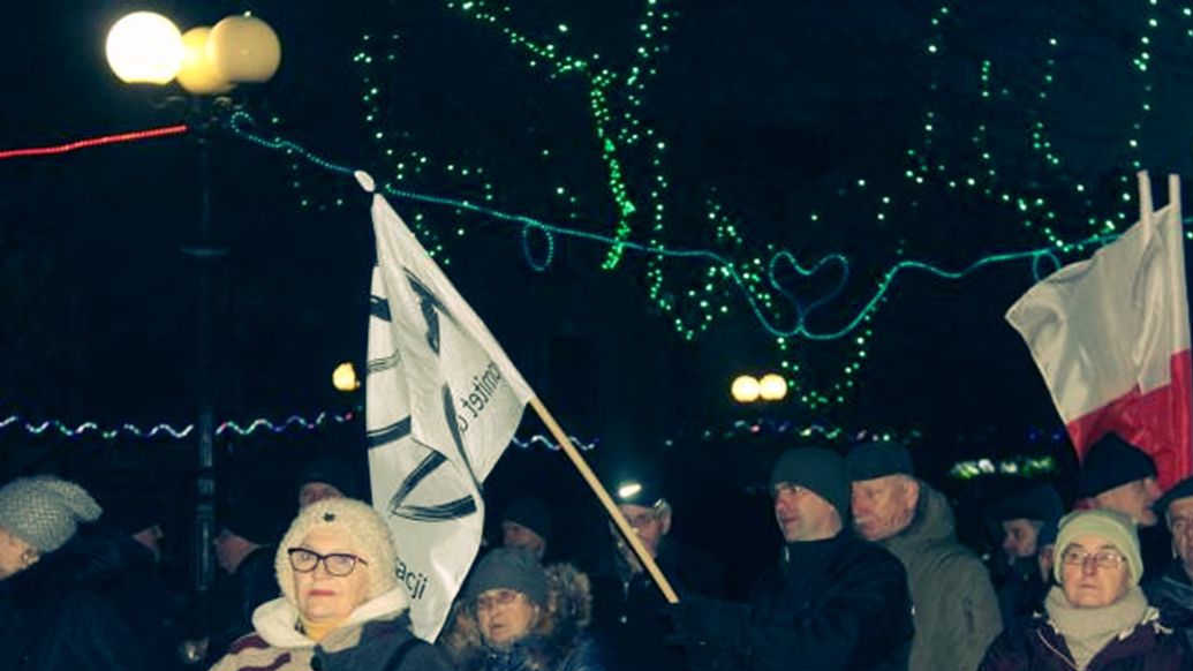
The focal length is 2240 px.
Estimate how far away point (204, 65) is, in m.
10.930
